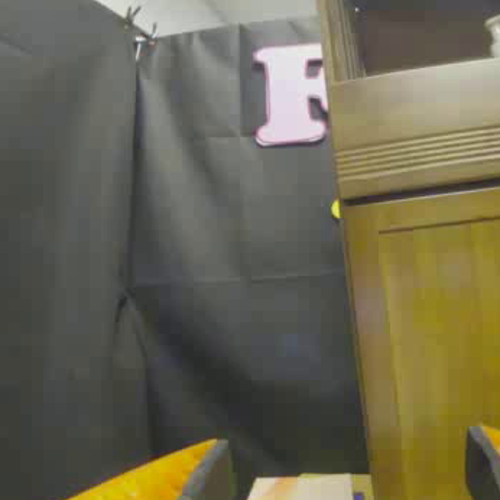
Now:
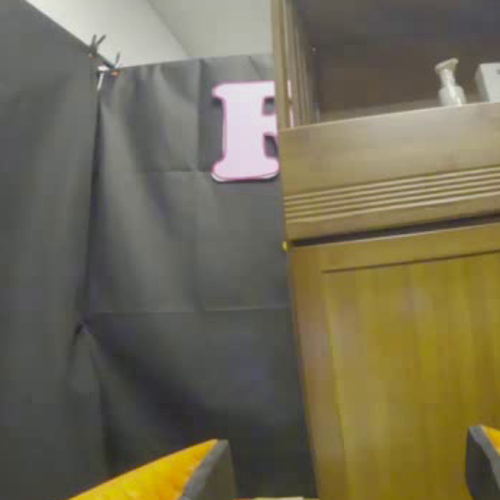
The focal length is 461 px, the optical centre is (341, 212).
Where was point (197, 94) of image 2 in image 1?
[238, 59]
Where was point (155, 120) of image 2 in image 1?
[196, 87]
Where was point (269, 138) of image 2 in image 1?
[314, 100]
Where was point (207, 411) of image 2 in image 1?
[254, 384]
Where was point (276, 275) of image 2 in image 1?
[326, 240]
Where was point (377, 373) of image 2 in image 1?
[437, 341]
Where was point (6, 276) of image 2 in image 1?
[46, 250]
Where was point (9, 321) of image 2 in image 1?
[50, 296]
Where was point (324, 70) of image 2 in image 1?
[369, 29]
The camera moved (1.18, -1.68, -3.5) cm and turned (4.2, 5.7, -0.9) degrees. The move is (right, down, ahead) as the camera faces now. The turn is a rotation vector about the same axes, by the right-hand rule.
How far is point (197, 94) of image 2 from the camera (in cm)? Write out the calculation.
Match in image 1: (238, 59)
Lens distortion: too large to triangulate
Estimated depth ≈ 134.3 cm
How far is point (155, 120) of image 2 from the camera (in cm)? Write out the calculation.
Match in image 1: (196, 87)
Lens distortion: too large to triangulate
Estimated depth ≈ 128.7 cm
